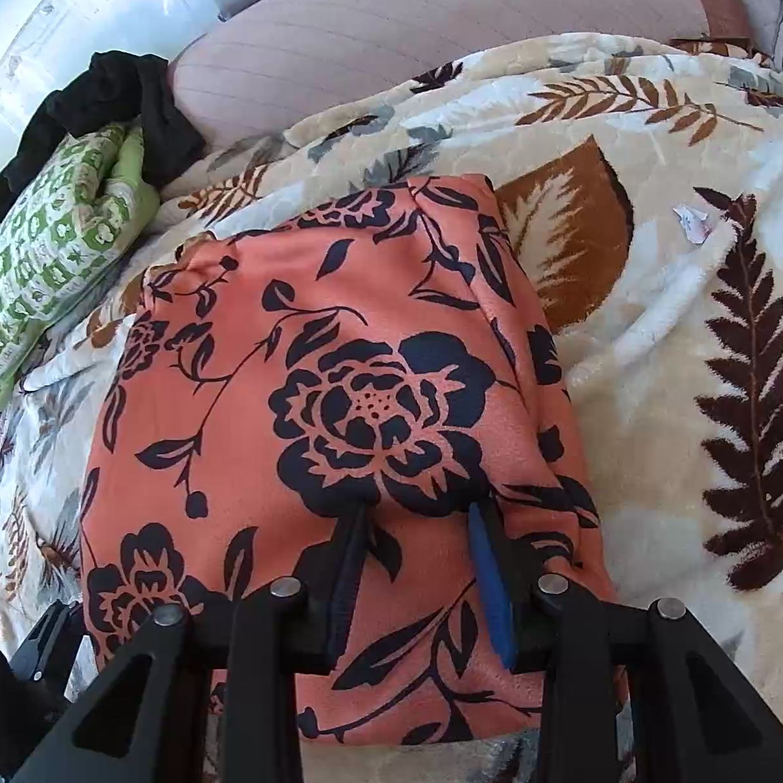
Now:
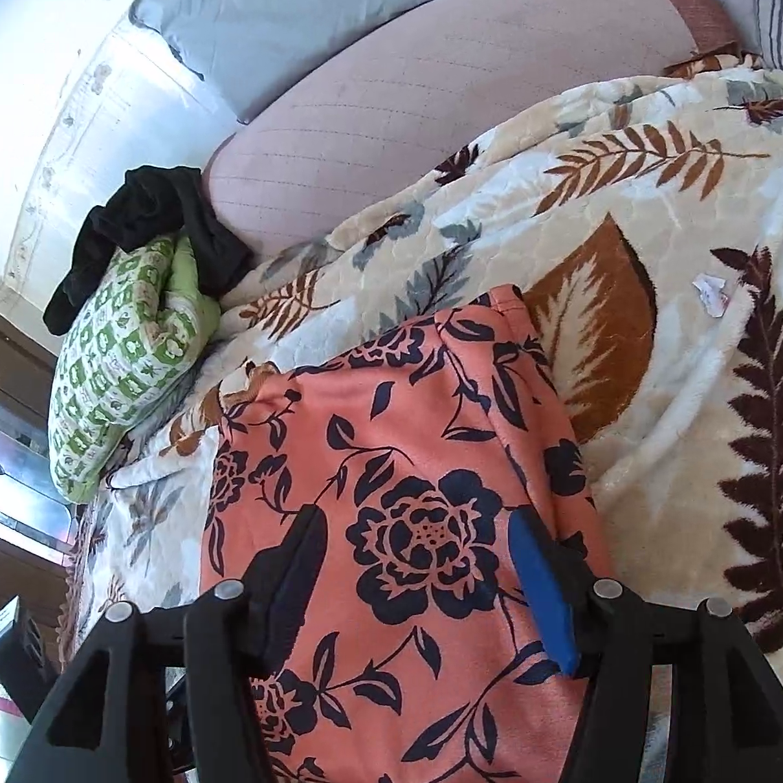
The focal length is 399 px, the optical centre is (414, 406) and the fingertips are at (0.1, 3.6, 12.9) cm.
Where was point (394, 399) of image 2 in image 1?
[351, 257]
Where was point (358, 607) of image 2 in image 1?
[280, 494]
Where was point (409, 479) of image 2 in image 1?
[357, 342]
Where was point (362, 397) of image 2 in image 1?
[311, 257]
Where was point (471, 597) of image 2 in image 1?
[447, 497]
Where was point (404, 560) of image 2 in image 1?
[337, 435]
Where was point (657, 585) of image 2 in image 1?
[628, 499]
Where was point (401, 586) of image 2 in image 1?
[338, 471]
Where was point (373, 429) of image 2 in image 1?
[319, 289]
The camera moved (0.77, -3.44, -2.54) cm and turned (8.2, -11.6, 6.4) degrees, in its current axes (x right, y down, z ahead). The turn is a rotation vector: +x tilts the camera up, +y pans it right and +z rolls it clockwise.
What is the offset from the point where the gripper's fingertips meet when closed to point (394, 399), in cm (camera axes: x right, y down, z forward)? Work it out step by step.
Match in image 1: (351, 257)
Lens distortion: too large to triangulate
Depth by eye ≈ 19.7 cm
Right of the camera = (x - centre x) * depth / focal length = (394 - 414) * 19.7 / 399 = -1.0 cm
Down from the camera = (y - centre y) * depth / focal length = (399 - 406) * 19.7 / 399 = -0.3 cm
From the fingertips = (right, down, depth) - fingertips = (-1.0, -0.3, 19.7) - (0.1, 3.6, 12.9) = (-1.1, -3.9, 6.8) cm
Would the fingertips close on that exact spot? no
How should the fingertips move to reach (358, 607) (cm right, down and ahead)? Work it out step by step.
Match in image 1: (280, 494)
Lens distortion: too large to triangulate
Depth by eye ≈ 15.4 cm
Right of the camera ≈ -2.4 cm
Down from the camera ≈ 8.6 cm
From the fingertips = (right, down, depth) - fingertips = (-2.4, 8.6, 15.4) - (0.1, 3.6, 12.9) = (-2.5, 5.0, 2.5) cm
Would the fingertips close on that exact spot? no
